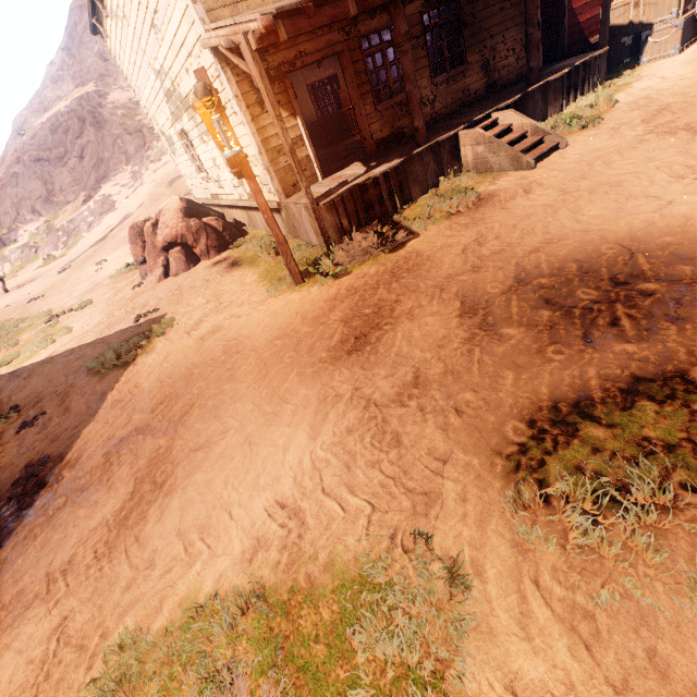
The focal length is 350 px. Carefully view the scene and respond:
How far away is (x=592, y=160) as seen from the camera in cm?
646

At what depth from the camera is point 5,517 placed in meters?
4.13

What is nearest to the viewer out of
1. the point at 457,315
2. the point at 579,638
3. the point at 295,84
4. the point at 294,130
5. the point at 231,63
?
the point at 579,638

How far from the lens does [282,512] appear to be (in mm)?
2924

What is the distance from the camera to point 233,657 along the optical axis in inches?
87.1

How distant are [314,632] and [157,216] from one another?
12352mm

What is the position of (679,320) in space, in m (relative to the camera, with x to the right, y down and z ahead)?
(2.91, -0.24, 3.07)

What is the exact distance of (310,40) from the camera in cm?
746

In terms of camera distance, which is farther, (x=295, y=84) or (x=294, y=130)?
(x=295, y=84)

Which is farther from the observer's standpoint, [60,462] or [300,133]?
[300,133]

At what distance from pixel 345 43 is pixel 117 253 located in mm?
15216

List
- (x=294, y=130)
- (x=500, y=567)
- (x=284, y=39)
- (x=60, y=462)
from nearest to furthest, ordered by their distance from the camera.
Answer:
1. (x=500, y=567)
2. (x=60, y=462)
3. (x=284, y=39)
4. (x=294, y=130)

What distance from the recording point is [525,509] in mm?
2311

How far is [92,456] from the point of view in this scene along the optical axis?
4523 mm

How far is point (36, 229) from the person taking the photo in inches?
1197

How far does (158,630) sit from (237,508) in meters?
0.92

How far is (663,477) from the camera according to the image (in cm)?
218

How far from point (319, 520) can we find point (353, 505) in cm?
29

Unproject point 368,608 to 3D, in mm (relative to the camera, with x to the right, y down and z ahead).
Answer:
(118, 1526, 2047)

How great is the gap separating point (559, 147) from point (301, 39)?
5960 millimetres

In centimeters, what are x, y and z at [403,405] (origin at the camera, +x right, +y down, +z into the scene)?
(53, 56, 339)

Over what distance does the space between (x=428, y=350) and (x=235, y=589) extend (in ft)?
9.17

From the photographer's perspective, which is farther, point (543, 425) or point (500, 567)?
point (543, 425)
